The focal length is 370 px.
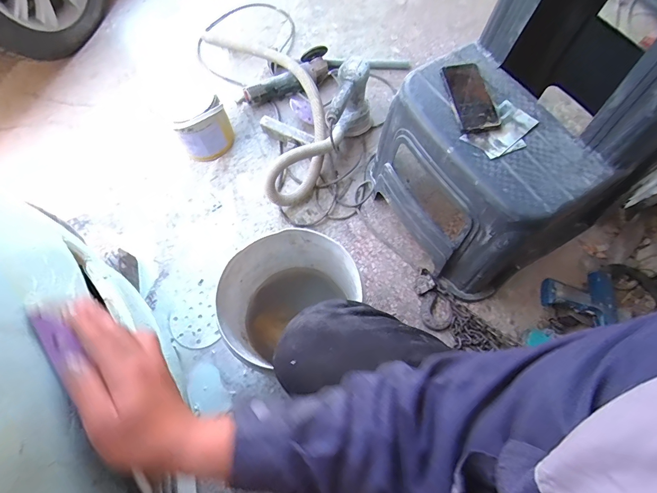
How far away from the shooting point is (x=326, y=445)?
1.069 feet

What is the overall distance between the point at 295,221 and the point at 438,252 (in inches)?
15.28

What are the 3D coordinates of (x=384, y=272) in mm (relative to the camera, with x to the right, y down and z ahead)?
(142, 66, 942)

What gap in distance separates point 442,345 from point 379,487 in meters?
0.223

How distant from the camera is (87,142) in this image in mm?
1177

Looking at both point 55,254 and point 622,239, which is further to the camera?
point 622,239

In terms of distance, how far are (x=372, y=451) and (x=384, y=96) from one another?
1.118 metres

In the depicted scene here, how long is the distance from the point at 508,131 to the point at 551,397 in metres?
0.576

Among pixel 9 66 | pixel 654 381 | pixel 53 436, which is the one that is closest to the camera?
pixel 654 381

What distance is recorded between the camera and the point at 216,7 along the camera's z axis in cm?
141.7

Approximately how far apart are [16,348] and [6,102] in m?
1.612

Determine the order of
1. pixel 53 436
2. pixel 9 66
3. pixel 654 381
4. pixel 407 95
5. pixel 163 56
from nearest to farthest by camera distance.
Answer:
1. pixel 654 381
2. pixel 53 436
3. pixel 407 95
4. pixel 163 56
5. pixel 9 66

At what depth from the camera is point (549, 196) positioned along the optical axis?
25.02 inches

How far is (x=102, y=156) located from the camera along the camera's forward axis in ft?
3.754

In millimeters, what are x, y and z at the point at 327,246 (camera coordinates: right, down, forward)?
(-3, 1, 730)

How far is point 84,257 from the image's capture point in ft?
1.816

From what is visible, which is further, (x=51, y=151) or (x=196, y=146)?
(x=51, y=151)

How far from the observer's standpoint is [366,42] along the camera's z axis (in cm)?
130.0

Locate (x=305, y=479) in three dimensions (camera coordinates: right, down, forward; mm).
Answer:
(-20, 207, 331)

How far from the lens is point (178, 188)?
1.071 meters

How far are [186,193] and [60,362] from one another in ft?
2.555

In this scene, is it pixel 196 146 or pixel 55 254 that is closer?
pixel 55 254

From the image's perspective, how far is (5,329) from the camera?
324 millimetres
